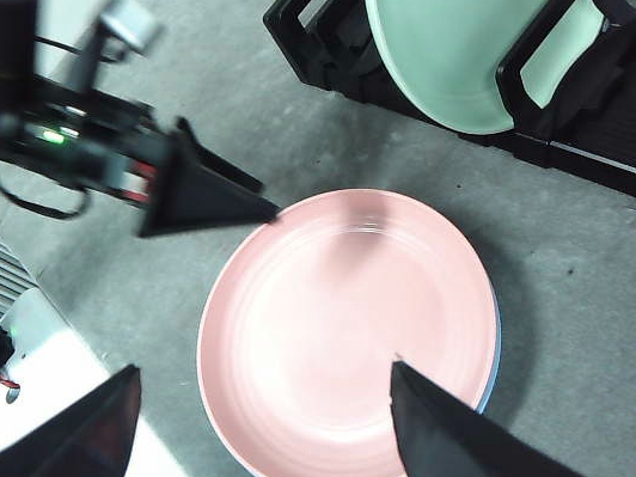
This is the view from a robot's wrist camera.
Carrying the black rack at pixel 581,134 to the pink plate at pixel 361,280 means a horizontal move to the left in the frame.
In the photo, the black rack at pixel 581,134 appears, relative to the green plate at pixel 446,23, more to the right.
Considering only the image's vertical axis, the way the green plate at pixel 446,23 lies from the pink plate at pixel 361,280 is up.
